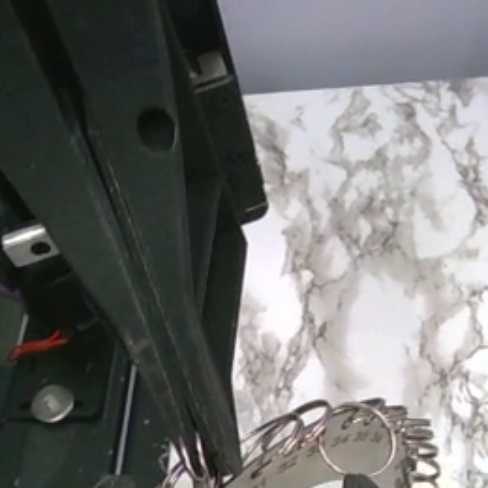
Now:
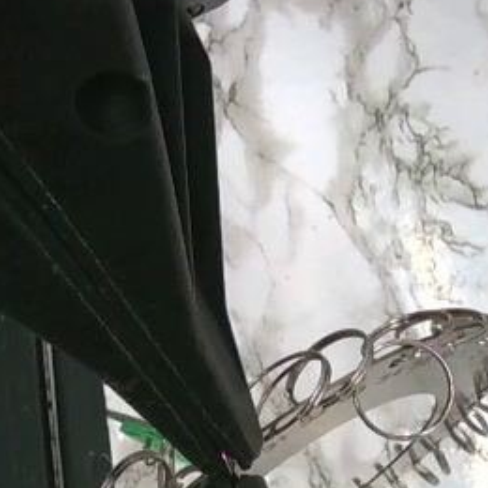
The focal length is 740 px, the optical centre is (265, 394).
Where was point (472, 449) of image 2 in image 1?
out of view
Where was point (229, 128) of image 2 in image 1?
[315, 357]
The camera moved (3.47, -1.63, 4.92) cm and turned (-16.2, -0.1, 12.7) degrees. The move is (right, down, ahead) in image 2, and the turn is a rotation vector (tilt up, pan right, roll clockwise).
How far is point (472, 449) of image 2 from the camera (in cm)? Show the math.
In image 1: out of view, so can't triangulate
Estimated depth: about 34.5 cm
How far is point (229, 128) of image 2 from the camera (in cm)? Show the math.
In image 1: (315, 357)
Lens distortion: small
With the camera's turn undone = (315, 357) rotated by (16.2, 0.1, -12.7) degrees = (285, 129)
Disparity in x = 285 - 229 = 56 px
Pixels from centre = 285 - 265 = 20 px
Depth = (focal length * move right - pixels from centre * move ahead) / disparity = (740 * 3.47 - 20 * 4.92) / 56 = (2567.8 - 98.4) / 56 = 2469.4 / 56 = 44.1 cm
